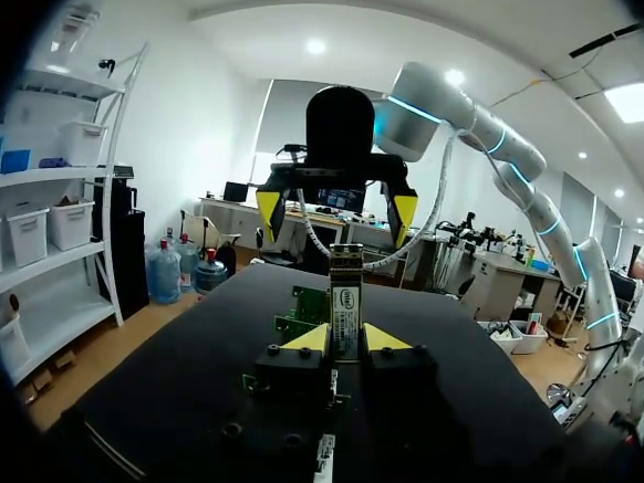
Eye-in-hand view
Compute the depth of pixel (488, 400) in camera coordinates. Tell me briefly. 24 cm, roughly.
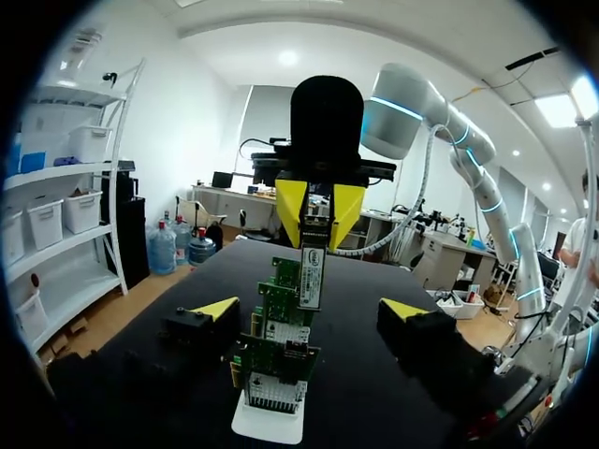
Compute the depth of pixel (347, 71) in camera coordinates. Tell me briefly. 186 cm, roughly.
